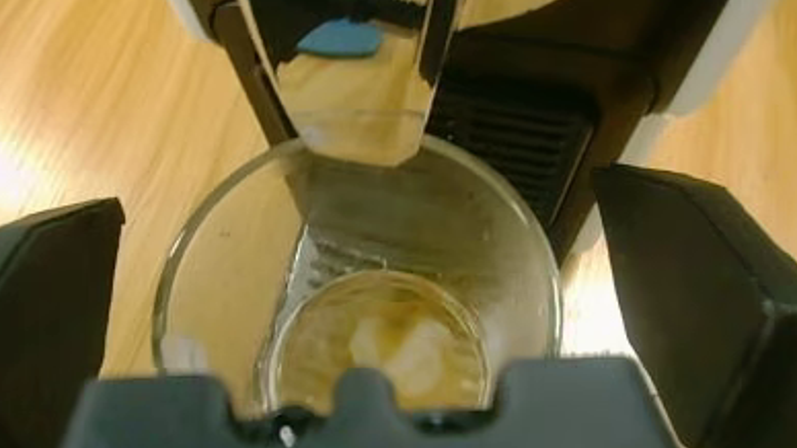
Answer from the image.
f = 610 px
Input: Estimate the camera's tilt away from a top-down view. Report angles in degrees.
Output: 26 deg.
